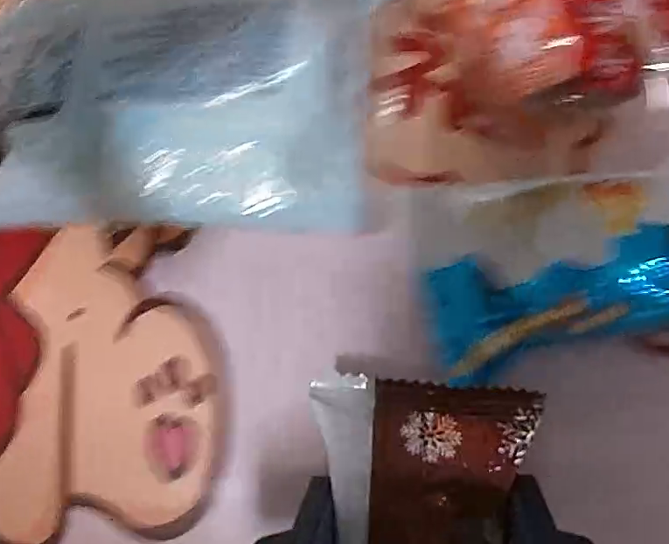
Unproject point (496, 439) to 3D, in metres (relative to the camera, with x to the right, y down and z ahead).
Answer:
(0.034, 0.035, 0.105)

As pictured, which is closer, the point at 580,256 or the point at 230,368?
the point at 580,256

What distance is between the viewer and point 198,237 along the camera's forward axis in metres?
0.146

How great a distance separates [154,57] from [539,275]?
0.113 m

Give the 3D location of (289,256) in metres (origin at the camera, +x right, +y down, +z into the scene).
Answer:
(-0.012, -0.004, 0.140)

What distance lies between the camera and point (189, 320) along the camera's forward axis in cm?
14.1

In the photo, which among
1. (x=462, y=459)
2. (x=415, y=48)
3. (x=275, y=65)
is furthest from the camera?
(x=415, y=48)

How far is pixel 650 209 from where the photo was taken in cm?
10.6

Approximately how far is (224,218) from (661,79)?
137mm

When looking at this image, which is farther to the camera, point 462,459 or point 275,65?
point 275,65

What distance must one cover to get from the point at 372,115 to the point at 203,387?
0.087 metres

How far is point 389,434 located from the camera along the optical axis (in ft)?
0.352

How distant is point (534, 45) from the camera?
0.117 metres

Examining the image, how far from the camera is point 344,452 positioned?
4.26 inches

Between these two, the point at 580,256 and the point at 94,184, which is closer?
the point at 580,256

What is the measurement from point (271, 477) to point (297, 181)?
73 mm

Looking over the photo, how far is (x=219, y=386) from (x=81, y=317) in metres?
0.050

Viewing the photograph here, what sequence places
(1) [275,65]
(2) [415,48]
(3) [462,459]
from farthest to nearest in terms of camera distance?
(2) [415,48] → (1) [275,65] → (3) [462,459]

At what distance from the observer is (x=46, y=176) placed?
13.7 centimetres

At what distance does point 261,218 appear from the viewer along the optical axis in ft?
0.425

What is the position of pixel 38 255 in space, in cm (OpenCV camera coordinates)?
(-9.7, -0.8, 15.6)

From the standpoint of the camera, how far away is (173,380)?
13.7cm

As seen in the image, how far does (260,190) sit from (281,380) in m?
0.047
